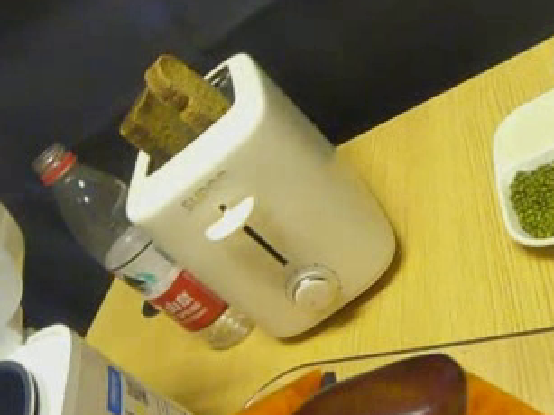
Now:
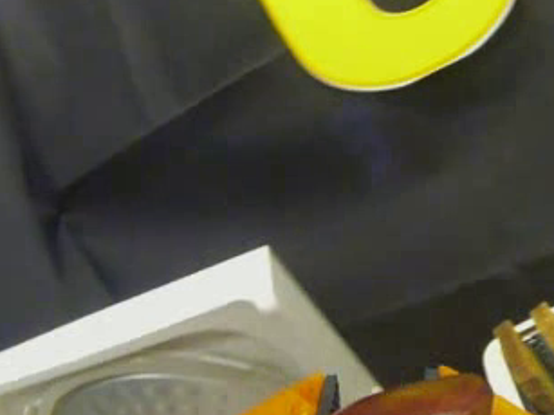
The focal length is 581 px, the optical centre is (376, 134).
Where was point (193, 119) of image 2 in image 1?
out of view
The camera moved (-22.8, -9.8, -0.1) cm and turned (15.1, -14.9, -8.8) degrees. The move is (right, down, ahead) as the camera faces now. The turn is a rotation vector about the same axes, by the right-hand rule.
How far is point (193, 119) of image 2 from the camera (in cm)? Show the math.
Match in image 1: out of view, so can't triangulate
Depth: about 77.5 cm
